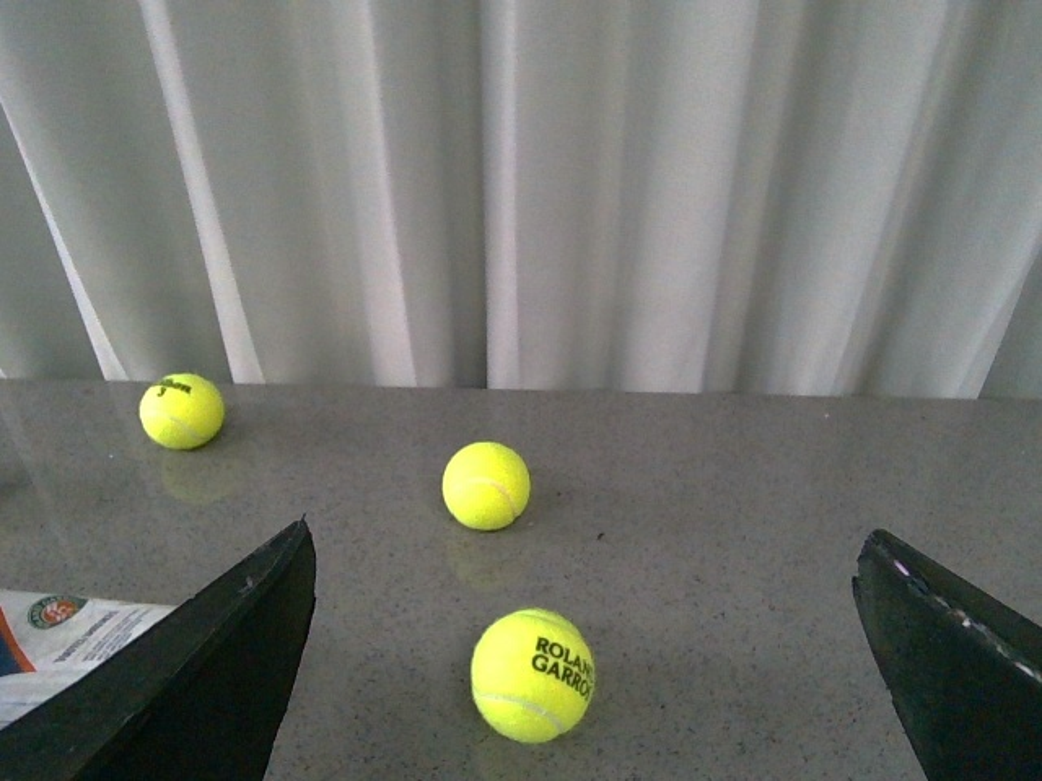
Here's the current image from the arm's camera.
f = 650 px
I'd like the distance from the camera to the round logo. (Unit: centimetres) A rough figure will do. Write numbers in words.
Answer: thirty-eight centimetres
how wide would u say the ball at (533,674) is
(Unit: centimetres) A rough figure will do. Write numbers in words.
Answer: seven centimetres
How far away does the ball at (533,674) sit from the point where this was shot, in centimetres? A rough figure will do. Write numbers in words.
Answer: thirty-three centimetres
